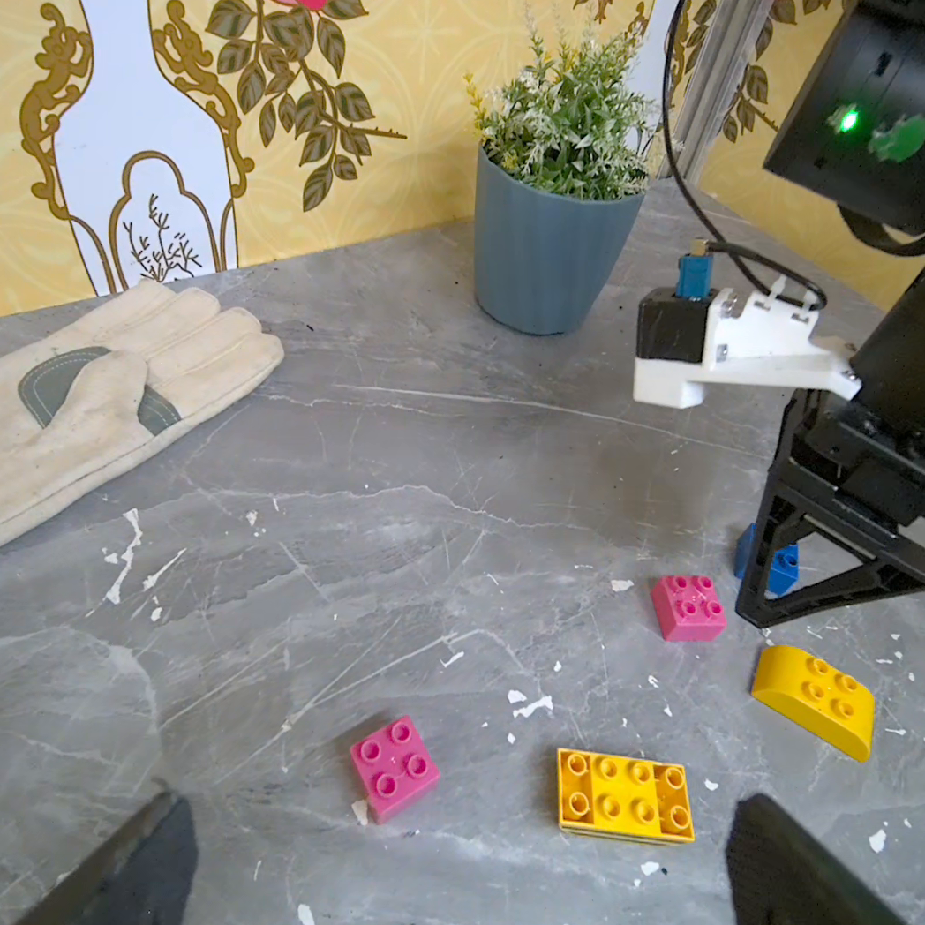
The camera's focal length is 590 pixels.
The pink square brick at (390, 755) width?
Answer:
about 3.1 centimetres
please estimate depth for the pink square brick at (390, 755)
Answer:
about 27.2 centimetres
